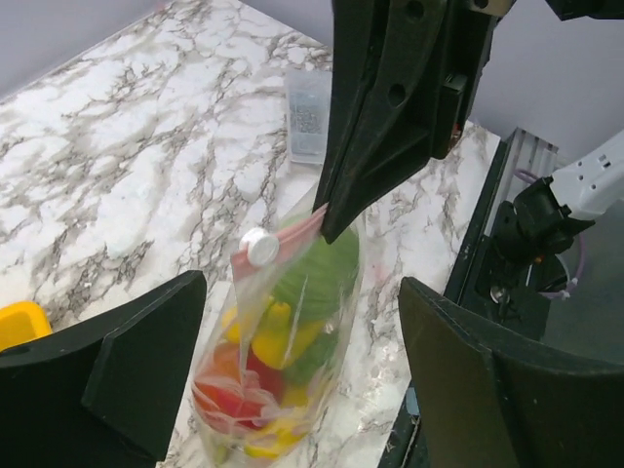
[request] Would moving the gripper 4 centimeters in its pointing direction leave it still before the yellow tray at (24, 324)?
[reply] yes
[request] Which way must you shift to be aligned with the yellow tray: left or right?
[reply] left
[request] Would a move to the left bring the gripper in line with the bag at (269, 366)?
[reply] yes
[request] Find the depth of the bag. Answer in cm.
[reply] approx. 29.5 centimeters
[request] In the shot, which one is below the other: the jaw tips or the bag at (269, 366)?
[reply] the bag at (269, 366)
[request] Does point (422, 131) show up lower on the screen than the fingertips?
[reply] no
